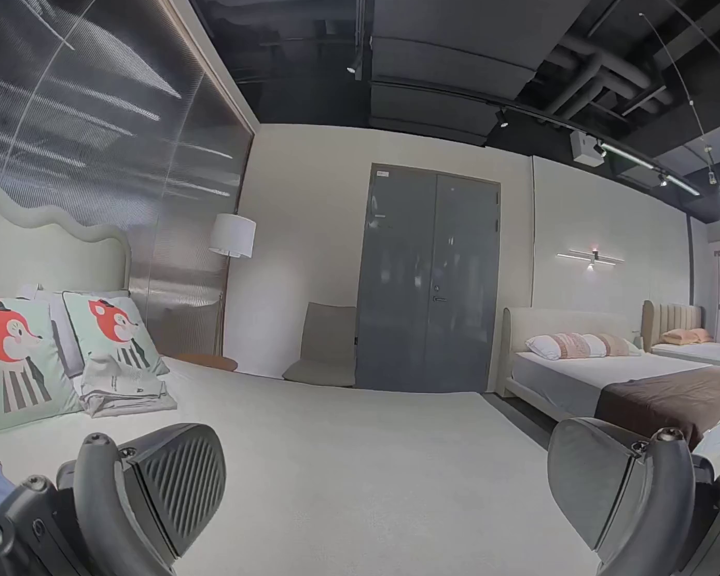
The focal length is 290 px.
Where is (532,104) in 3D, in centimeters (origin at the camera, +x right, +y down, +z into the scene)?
(214.3, -235.2, 282.8)

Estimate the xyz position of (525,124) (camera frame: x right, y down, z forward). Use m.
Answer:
(2.028, -2.062, 2.931)

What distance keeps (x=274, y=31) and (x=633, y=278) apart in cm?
548.5

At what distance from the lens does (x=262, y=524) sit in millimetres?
405

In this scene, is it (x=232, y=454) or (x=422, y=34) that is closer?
(x=232, y=454)

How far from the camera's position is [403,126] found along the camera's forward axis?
2.854m

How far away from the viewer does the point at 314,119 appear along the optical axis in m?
2.975

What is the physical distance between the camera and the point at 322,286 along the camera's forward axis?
2.904 metres

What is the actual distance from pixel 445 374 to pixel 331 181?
91.75 inches

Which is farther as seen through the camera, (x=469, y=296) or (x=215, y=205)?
(x=469, y=296)

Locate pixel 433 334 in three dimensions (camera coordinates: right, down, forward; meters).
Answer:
(0.741, 0.473, 2.892)

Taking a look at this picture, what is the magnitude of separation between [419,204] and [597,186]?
2.531 m

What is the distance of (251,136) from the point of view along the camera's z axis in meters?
2.945

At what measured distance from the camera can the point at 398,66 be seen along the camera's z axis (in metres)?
1.947

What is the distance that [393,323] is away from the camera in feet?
9.506

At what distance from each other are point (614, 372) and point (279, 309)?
118.13 inches

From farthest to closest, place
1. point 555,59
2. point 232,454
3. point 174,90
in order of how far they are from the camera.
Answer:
point 555,59 → point 174,90 → point 232,454

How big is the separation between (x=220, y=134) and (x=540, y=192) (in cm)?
347.0

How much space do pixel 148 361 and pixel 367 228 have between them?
2327 millimetres

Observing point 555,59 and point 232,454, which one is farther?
point 555,59

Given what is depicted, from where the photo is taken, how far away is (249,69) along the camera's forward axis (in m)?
3.016

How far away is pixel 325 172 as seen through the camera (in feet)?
9.677

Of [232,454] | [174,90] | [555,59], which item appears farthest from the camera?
[555,59]
